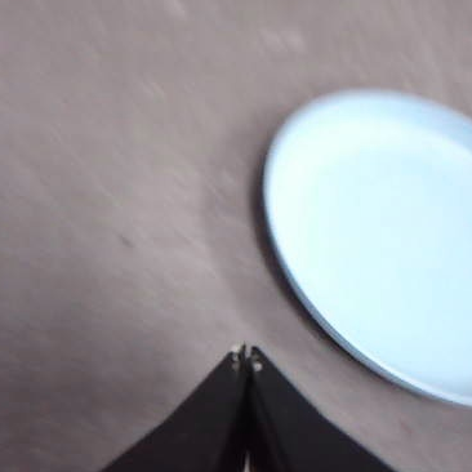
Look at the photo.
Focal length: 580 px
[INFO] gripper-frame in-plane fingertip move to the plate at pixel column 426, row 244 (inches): right: 4.0 and down: 1.7
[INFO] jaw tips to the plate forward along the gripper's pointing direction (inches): 8.2
